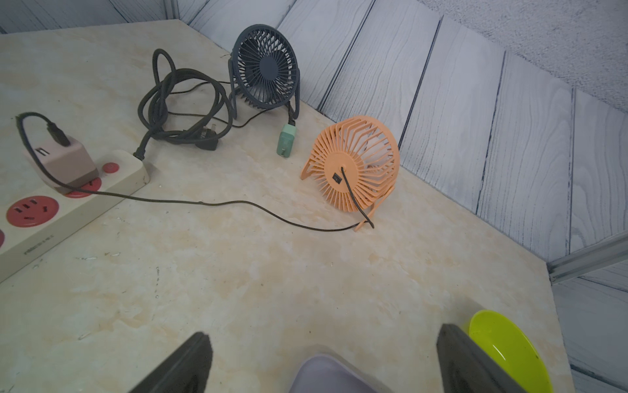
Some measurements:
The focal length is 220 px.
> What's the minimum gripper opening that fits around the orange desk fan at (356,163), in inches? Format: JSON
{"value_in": 5.3}
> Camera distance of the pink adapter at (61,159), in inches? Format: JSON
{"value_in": 8.6}
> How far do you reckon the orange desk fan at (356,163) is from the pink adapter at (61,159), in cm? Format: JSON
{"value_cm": 32.9}
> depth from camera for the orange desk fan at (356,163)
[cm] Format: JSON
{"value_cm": 31.8}
